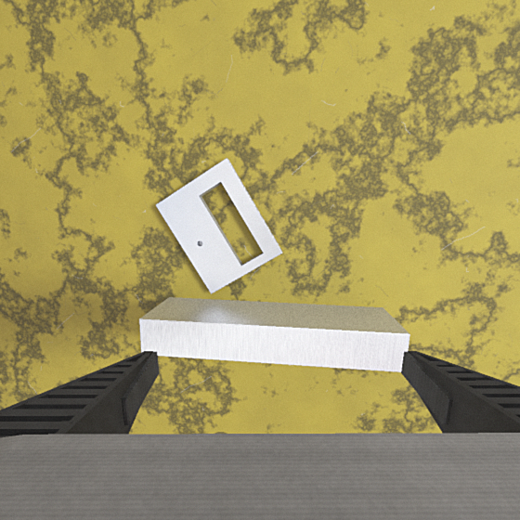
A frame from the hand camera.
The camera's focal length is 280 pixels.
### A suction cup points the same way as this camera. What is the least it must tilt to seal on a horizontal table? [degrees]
11

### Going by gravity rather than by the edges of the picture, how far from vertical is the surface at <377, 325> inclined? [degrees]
0

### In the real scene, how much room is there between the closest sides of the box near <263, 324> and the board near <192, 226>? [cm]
0.9

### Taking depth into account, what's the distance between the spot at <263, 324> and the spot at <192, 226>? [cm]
11.9

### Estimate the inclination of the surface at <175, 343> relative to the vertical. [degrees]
90

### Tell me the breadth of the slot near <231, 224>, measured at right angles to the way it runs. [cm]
2.6

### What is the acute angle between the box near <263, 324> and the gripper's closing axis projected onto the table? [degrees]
1

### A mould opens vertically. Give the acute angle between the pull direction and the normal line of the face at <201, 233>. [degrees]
0

